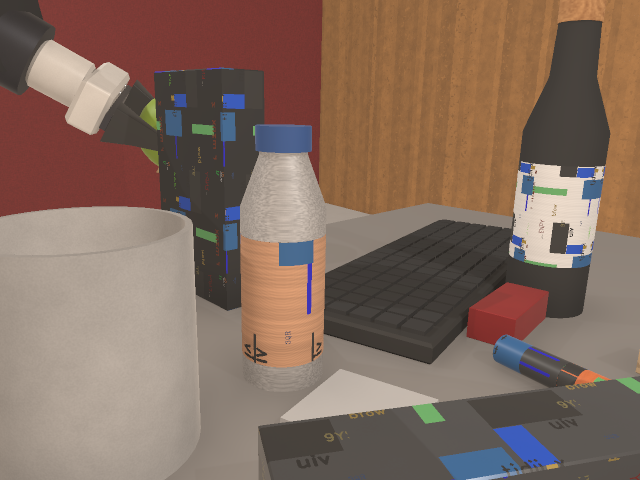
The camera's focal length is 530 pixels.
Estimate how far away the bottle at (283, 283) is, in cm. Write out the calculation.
Real size ≈ 14.3 cm
Edge pixels: (283, 124), (283, 391)
Size in pixels = 391 − 124 = 267 px
Distance = focal length × real size ÷ size in pixels = 530 × 14.3 ÷ 267 = 28.4 cm
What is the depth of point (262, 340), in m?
0.28
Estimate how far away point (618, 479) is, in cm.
18.5
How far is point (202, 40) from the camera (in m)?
3.63
